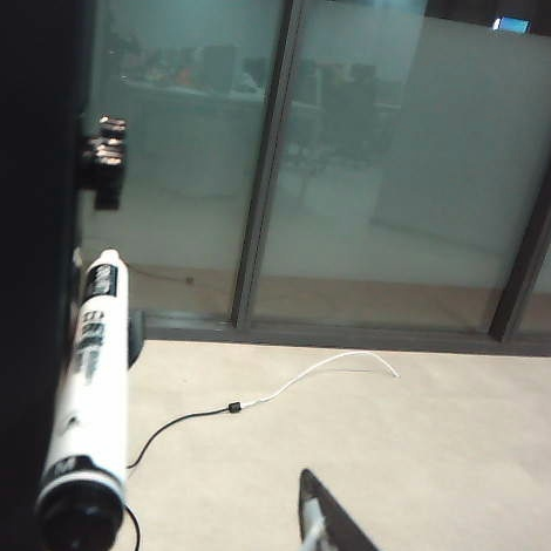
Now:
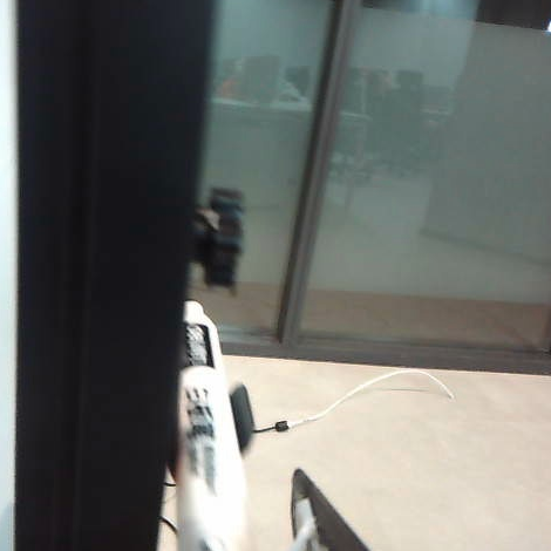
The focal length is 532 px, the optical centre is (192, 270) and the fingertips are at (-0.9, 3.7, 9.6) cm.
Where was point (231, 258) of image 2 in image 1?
[119, 183]
